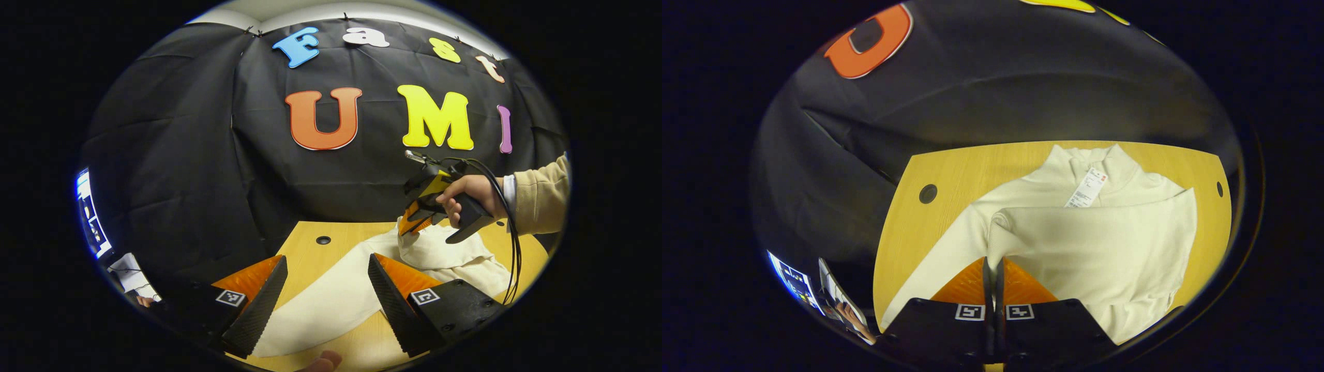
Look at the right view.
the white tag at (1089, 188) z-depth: 262 mm
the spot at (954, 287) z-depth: 90 mm
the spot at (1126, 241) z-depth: 182 mm
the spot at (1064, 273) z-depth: 181 mm
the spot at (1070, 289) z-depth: 168 mm
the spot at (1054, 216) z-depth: 215 mm
